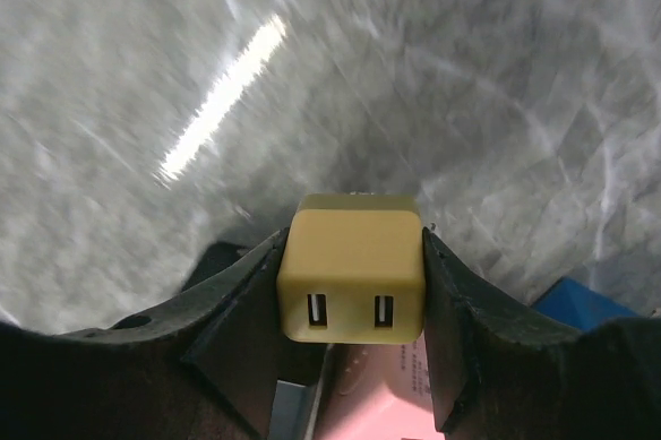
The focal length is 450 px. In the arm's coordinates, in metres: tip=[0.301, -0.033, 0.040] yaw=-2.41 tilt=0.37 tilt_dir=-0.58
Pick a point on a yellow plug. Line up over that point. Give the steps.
Yellow plug: pixel (351, 269)
Where the gripper would land: (354, 242)
Offset right in the picture: about 0.004 m
Offset up in the picture: about 0.018 m, ignoring height (the point only appears below the landing spot because of the viewpoint)
Picture right, in the arm's axes = (cos(yaw), sin(yaw)) = (cos(-2.41), sin(-2.41)) = (-0.744, -0.668)
Picture up, in the arm's axes = (-sin(yaw), cos(yaw)) = (0.668, -0.744)
Move = offset right * picture right + offset up * picture up = 0.004 * (-0.744, -0.668) + 0.018 * (0.668, -0.744) = (0.009, -0.016) m
Target = tip + move = (0.301, -0.033) + (0.009, -0.016) = (0.310, -0.049) m
Length of the move = sqrt(0.009^2 + (-0.016)^2) = 0.018 m
Lined up before the move (within 0.02 m)? 0.018 < 0.02, so yes
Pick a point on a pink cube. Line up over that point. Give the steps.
Pink cube: pixel (379, 416)
Where the gripper would land: (354, 242)
Offset right in the picture: about 0.011 m
Offset up in the picture: about -0.050 m
Picture right, in the arm's axes = (cos(yaw), sin(yaw)) = (cos(-2.41), sin(-2.41)) = (-0.744, -0.668)
Picture up, in the arm's axes = (-sin(yaw), cos(yaw)) = (0.668, -0.744)
Move = offset right * picture right + offset up * picture up = 0.011 * (-0.744, -0.668) + (-0.050) * (0.668, -0.744) = (-0.042, 0.030) m
Target = tip + move = (0.301, -0.033) + (-0.042, 0.030) = (0.259, -0.003) m
Length of the move = sqrt((-0.042)^2 + 0.030^2) = 0.052 m
Lined up before the move (within 0.02 m)? 0.052 >= 0.02, so no
